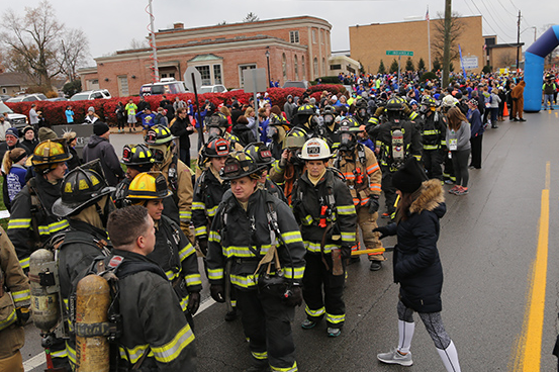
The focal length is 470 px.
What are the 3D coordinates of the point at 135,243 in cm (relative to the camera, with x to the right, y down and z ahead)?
(-82, 33, 268)

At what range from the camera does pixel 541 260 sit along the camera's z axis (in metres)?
7.04

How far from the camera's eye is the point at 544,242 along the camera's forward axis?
7779mm

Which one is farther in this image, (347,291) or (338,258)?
(347,291)

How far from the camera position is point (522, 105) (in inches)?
977

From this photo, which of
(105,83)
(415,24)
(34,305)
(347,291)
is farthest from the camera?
(415,24)

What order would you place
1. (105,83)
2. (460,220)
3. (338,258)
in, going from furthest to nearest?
1. (105,83)
2. (460,220)
3. (338,258)

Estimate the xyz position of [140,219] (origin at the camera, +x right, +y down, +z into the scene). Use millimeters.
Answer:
(-805, 195, 2701)

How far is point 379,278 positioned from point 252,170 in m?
3.45

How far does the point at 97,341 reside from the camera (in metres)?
2.46

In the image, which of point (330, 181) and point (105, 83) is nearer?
point (330, 181)

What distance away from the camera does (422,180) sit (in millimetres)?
4062

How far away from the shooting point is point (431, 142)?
10.7 m

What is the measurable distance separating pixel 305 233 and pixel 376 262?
2481mm

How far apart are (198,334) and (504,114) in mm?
26207

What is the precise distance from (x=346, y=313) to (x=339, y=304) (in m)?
0.65

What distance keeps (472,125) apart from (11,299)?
12.4 meters

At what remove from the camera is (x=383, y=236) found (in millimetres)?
4613

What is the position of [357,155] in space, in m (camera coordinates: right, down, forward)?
(1.19, -0.48, 7.33)

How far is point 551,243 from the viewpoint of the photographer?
7720mm

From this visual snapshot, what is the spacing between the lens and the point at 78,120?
28505mm

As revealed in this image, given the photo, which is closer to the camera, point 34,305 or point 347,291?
point 34,305

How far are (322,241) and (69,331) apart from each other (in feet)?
8.95
